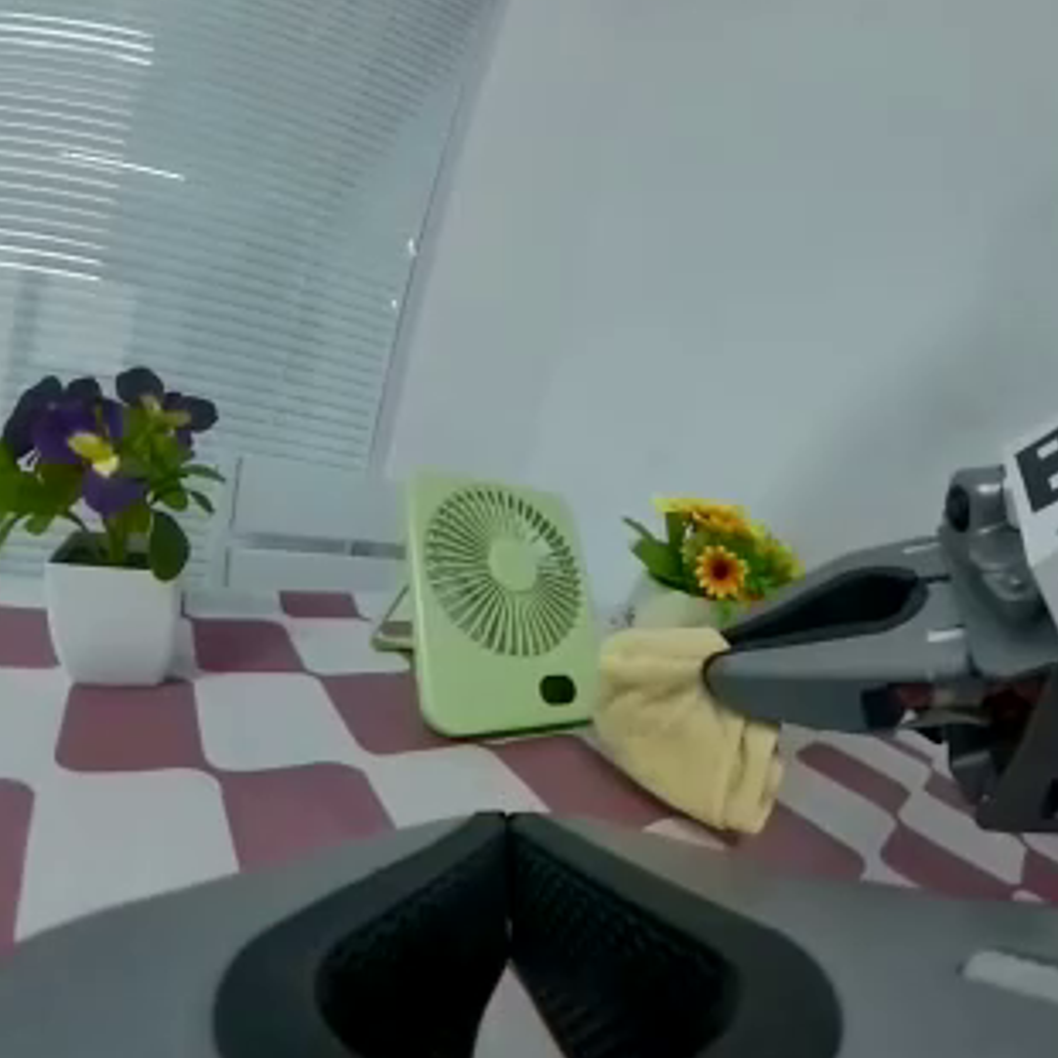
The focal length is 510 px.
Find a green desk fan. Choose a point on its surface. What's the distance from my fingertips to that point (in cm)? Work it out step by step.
Where the fingertips would meet: at (539, 805), depth: about 11.0 cm
Green desk fan: at (493, 551), depth: about 31.1 cm
Ahead = object depth - fingertip depth = 31.1 - 11.0 = 20.1 cm
Right of the fingertips: about -1.5 cm
Down from the fingertips: about -6.4 cm
Distance = sqrt(ahead^2 + right^2 + down^2) = sqrt(20.1^2 + (-1.5)^2 + (-6.4)^2) = 21.1 cm
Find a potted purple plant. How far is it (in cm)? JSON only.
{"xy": [76, 448], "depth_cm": 18.4}
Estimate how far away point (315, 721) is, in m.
0.249
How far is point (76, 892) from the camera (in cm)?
11.5
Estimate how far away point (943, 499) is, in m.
0.383
